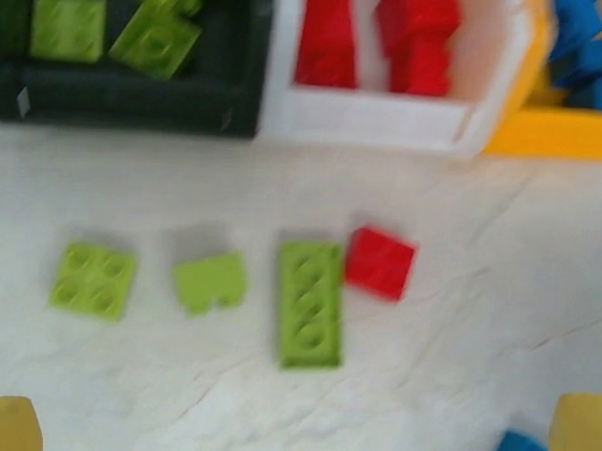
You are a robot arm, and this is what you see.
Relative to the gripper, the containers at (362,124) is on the right.
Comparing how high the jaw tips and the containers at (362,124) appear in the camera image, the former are lower.
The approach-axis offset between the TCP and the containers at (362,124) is 0.18 m.
